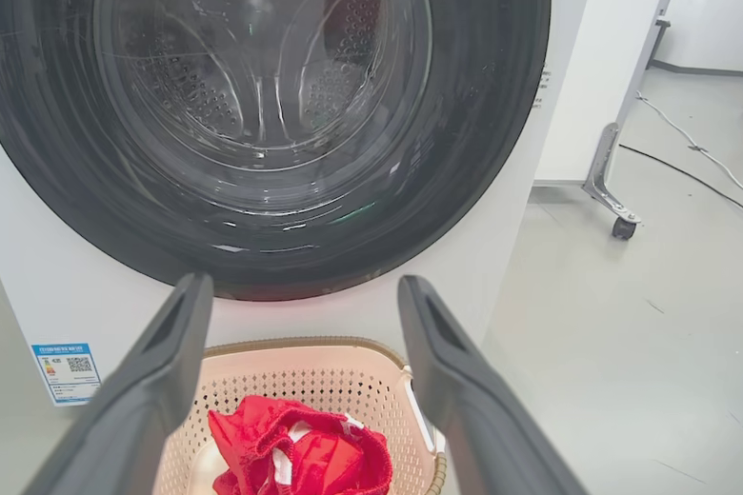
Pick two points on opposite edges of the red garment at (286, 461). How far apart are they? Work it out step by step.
Physical size ~ 14.7 cm
Edge pixels: (229, 466), (388, 454)
Apparent size = sqrt((388 - 229)**2 + (466 - 454)**2) = 159 px
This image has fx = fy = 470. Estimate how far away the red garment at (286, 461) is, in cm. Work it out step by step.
Distance from the camera = focal length * physical size / apparent size = 470 * 14.7 / 159 = 43.5 cm
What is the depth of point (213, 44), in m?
0.437
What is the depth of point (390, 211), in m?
0.455
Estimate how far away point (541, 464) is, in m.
0.062
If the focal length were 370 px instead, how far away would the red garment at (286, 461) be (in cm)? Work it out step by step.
Distance from the camera = focal length * physical size / apparent size = 370 * 14.7 / 159 = 34.2 cm
